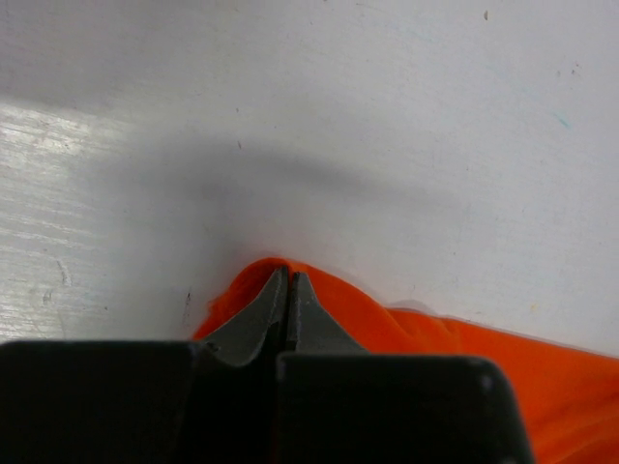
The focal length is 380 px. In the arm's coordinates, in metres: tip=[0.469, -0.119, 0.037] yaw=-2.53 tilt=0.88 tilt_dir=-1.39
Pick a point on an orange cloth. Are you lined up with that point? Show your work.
Orange cloth: pixel (566, 387)
Going straight down, the gripper lands at: (273, 269)
Error right in the image ≈ 0.230 m
Error up in the image ≈ -0.108 m
Image right, in the arm's axes = (cos(yaw), sin(yaw)) = (cos(-2.53), sin(-2.53)) = (-0.819, -0.574)
Image up, in the arm's axes = (-sin(yaw), cos(yaw)) = (0.574, -0.819)
Move = error right × image right + error up × image up = 0.230 × (-0.819, -0.574) + (-0.108) × (0.574, -0.819) = (-0.250, -0.044) m
Goal = tip + move = (0.469, -0.119) + (-0.250, -0.044) = (0.219, -0.163) m
Distance to move = √((-0.250)² + (-0.044)²) = 0.254 m
Lined up (within 0.02 m)? 0.254 ≥ 0.02, so no
